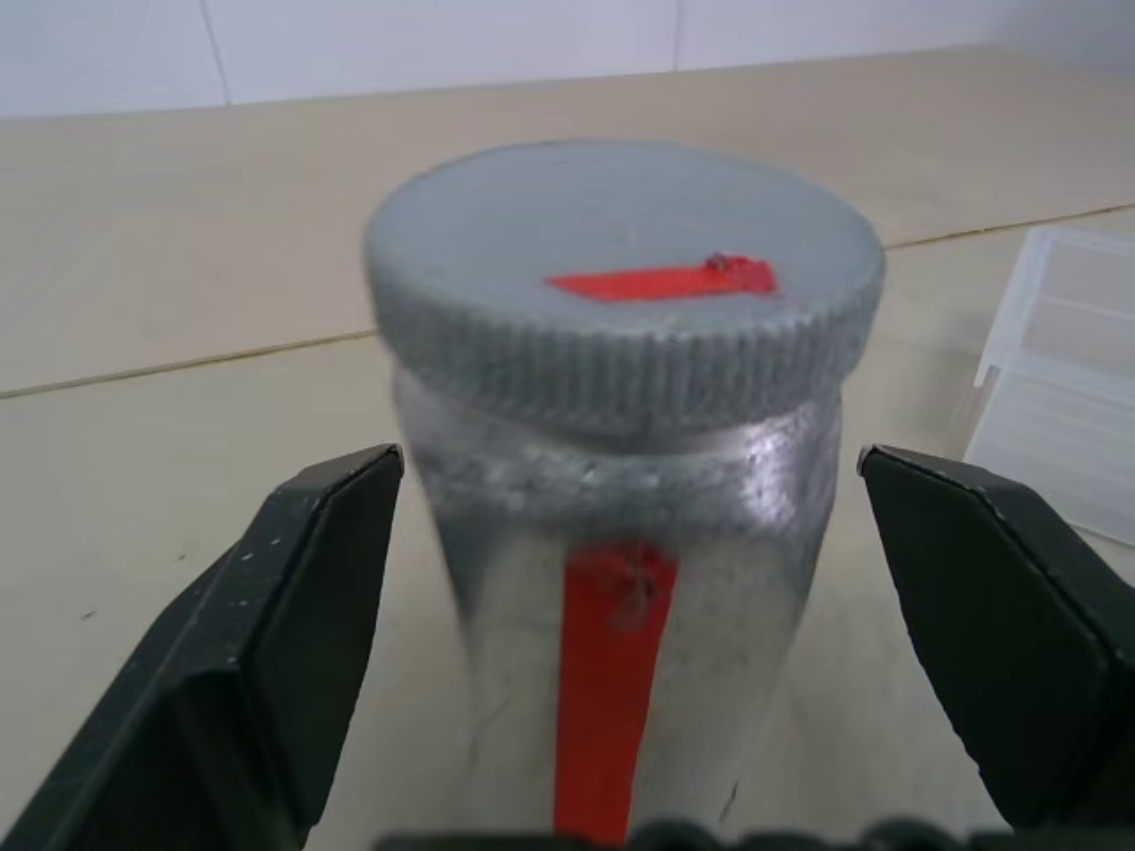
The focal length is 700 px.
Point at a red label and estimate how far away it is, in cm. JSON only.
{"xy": [727, 273], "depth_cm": 5.8}
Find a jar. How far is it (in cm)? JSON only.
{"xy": [632, 518], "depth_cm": 6.3}
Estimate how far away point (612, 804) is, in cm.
7.6
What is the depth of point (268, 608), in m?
0.061
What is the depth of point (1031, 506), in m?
0.074
